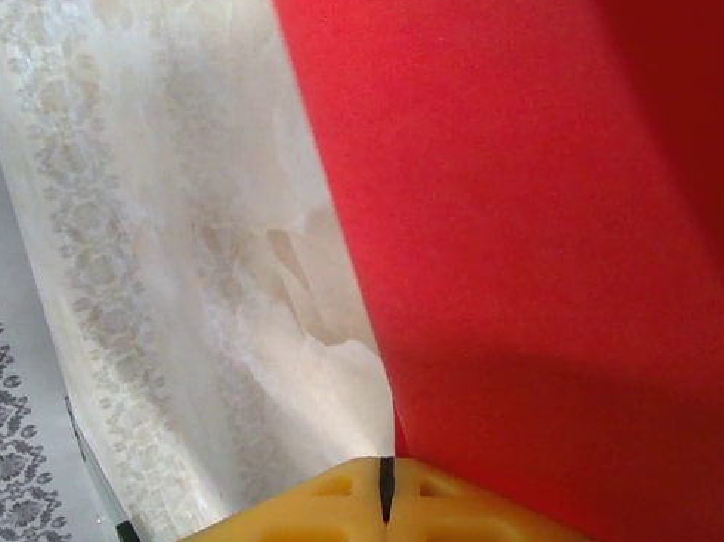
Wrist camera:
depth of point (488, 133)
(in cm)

6.1 centimetres

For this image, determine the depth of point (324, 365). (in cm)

11.0 centimetres

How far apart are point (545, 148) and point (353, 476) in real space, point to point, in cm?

5.3 centimetres

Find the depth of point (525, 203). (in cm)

6.0 centimetres

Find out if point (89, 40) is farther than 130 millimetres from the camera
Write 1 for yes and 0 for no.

1

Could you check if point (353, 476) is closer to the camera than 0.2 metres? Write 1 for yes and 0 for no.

1

